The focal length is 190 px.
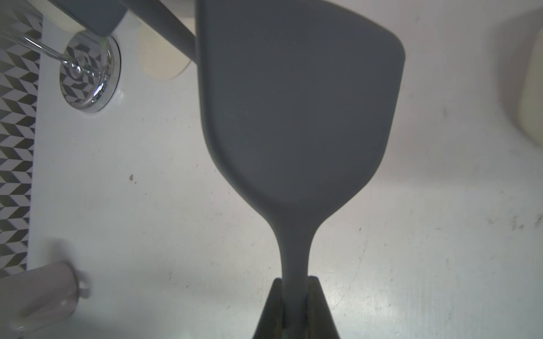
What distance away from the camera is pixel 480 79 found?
18.5cm

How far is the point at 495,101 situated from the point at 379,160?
0.651 feet

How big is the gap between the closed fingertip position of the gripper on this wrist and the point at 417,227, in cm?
16.9

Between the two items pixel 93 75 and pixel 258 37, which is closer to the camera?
pixel 258 37

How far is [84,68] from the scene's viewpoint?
1.150ft

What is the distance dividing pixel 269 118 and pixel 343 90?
0.03 m

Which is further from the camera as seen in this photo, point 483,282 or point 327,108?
point 483,282

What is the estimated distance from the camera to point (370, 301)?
0.20 metres

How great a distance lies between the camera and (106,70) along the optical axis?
0.35 meters

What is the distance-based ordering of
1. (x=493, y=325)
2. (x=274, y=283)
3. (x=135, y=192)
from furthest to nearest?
(x=135, y=192) → (x=493, y=325) → (x=274, y=283)

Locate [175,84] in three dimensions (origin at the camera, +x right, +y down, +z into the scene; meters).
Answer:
(-0.169, -0.137, 0.308)

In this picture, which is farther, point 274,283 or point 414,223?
point 414,223

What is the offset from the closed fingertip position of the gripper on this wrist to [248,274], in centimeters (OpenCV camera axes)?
(-4.6, 7.1, 15.4)

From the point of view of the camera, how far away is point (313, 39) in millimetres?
66

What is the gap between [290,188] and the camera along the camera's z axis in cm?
7.3

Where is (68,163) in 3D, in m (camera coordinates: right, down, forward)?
(-0.426, -0.022, 0.383)

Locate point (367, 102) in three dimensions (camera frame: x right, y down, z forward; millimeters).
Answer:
(35, -27, 76)

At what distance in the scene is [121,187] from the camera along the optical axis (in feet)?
1.09

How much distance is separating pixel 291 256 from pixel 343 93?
0.205 ft

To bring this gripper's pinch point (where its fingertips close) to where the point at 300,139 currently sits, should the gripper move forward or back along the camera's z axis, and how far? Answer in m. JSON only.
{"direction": "back", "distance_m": 0.023}

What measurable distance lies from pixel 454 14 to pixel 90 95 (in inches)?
21.45

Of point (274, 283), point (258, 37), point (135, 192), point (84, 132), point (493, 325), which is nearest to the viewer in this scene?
point (258, 37)

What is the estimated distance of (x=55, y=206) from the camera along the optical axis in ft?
1.27

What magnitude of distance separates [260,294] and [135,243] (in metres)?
0.23

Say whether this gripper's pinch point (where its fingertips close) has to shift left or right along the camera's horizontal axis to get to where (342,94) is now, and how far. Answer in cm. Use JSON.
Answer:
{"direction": "right", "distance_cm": 1.9}

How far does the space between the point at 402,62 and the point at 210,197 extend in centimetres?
25.8

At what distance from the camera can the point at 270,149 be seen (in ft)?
0.23
